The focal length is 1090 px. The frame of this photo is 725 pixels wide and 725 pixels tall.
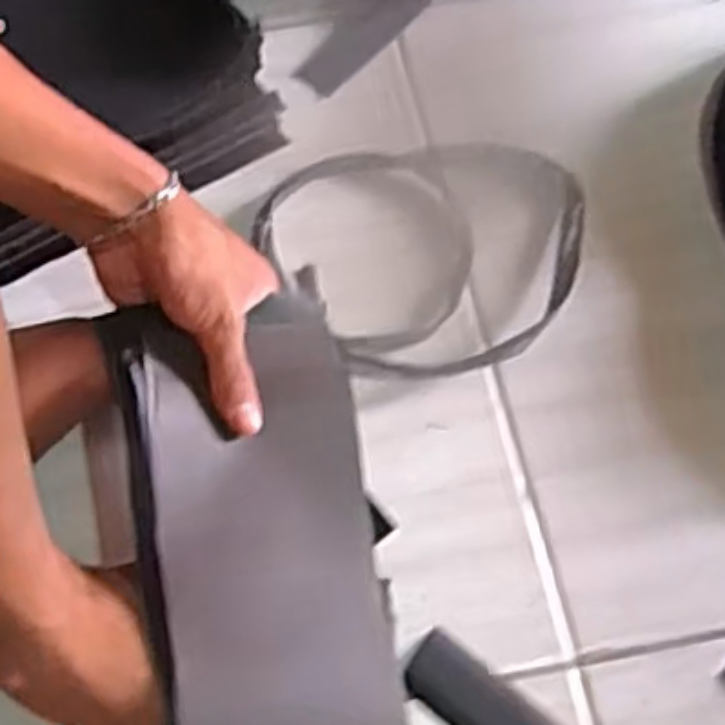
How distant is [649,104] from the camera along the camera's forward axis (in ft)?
2.20

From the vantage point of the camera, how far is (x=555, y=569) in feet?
1.93

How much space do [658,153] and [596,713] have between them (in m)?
0.31

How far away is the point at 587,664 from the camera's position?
22.63 inches

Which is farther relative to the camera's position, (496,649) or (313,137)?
(313,137)

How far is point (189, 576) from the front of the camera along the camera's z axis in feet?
1.64

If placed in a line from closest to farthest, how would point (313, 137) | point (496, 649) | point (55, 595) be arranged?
point (55, 595) → point (496, 649) → point (313, 137)

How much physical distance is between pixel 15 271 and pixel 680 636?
39.8 cm

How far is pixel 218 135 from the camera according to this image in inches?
23.73

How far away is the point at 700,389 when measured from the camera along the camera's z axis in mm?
620

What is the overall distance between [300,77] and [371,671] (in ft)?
1.15

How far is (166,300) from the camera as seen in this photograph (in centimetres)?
50.2

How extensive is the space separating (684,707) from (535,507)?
117 millimetres

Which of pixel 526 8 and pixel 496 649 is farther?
pixel 526 8

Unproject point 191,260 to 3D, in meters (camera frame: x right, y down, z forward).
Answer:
(-0.078, -0.047, 0.490)

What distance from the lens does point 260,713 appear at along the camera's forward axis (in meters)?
0.51

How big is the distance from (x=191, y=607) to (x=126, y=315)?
0.470 feet

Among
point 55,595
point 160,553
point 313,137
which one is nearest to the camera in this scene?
point 55,595

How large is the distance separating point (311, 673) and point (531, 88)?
0.37 metres

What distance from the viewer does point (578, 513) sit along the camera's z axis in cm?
59.6

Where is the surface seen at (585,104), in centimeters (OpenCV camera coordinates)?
(13.4, -15.7, 66.9)

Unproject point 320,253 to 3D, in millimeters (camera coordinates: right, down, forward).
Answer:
(-24, -62, 615)

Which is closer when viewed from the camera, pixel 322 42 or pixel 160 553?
pixel 160 553
